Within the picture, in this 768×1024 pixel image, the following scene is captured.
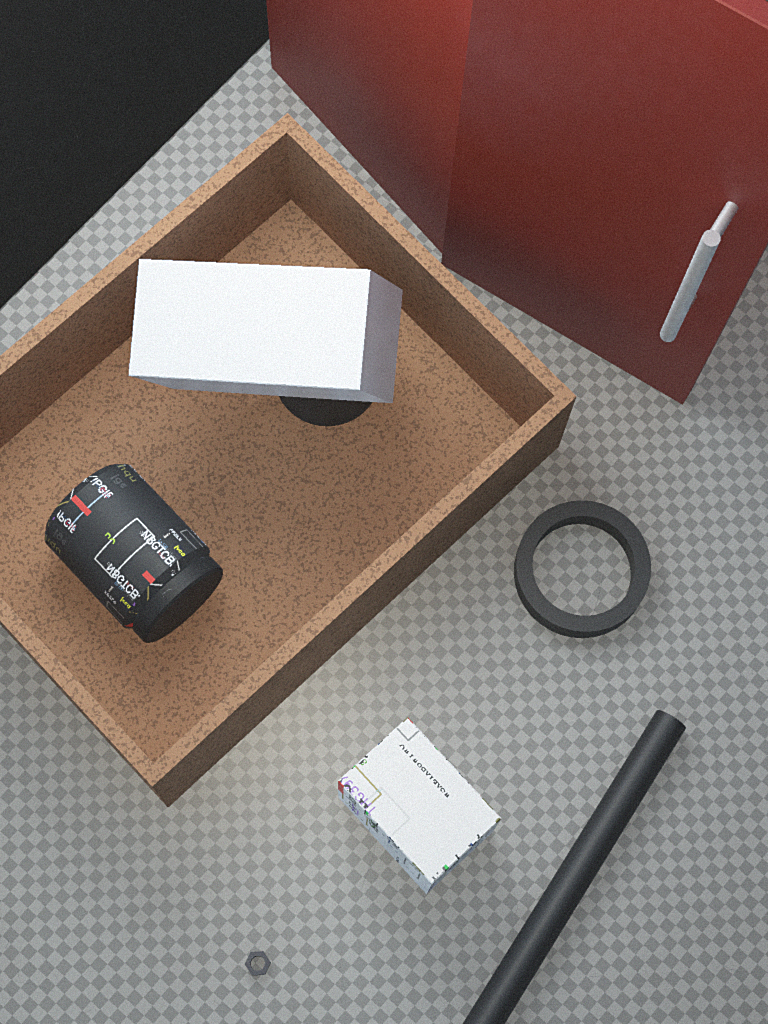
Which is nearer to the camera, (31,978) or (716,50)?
(716,50)

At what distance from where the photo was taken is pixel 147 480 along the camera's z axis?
147.9 centimetres

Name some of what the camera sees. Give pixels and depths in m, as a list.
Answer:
- box (266, 330): 1.307 m
- jar (132, 552): 1.378 m

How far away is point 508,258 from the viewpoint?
4.741ft

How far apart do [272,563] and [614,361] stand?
30.5 cm

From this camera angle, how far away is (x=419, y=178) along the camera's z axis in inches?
57.43

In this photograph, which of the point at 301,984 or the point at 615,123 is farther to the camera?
the point at 301,984

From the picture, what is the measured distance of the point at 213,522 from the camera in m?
1.471

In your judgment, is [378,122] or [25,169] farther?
[25,169]

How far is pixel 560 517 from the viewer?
1.455 meters

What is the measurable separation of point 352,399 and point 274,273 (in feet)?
0.371

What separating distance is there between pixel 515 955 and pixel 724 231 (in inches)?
20.59

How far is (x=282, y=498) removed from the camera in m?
1.477

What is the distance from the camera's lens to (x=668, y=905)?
4.610ft

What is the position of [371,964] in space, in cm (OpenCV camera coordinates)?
(-0.9, 32.2, 139.1)

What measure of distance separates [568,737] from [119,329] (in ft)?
1.492

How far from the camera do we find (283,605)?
1.455 meters

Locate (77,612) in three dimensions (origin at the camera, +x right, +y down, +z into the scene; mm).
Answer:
(-227, 75, 1451)
